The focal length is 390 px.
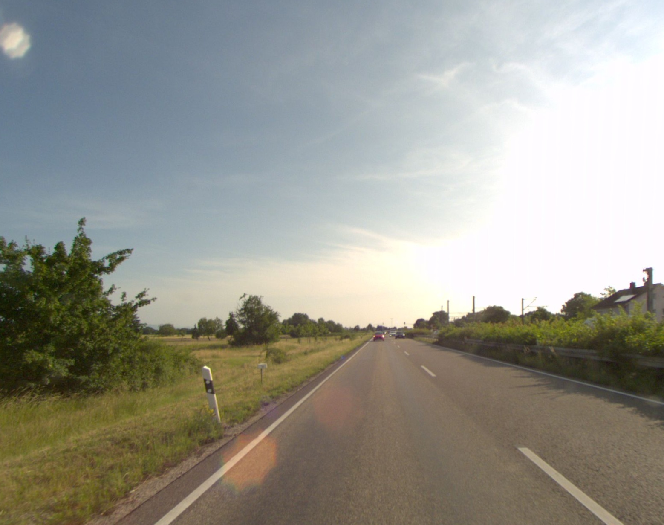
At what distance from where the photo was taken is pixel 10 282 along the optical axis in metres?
12.9

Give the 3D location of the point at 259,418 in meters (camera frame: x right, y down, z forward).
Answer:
(-1.47, 3.26, 7.87)

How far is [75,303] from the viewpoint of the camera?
1413cm

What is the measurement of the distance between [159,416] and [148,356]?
342 inches

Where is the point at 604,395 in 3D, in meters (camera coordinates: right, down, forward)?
(6.44, 3.07, 8.03)

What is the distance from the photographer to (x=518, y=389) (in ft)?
30.6

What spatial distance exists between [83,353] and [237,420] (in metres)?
8.16

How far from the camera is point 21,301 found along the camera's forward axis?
13185 millimetres

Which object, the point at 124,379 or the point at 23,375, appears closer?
the point at 23,375

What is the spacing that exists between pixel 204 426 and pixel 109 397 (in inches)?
406

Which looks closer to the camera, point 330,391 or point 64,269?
point 330,391

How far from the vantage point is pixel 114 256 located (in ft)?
49.9

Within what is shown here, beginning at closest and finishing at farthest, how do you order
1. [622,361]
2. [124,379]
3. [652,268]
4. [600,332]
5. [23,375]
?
[622,361], [600,332], [23,375], [124,379], [652,268]

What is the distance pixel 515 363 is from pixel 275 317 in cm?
4371

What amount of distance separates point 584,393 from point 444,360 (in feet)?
35.3

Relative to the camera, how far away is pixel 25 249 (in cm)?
1422

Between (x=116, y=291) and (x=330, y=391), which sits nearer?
(x=330, y=391)

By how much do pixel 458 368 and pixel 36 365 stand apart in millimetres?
14091

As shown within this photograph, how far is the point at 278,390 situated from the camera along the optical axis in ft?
36.0

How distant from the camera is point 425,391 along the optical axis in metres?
9.83

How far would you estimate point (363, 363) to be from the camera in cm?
1976

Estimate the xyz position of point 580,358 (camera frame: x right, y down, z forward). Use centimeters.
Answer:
(809, 305, 1132)

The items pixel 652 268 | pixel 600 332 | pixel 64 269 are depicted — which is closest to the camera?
pixel 600 332
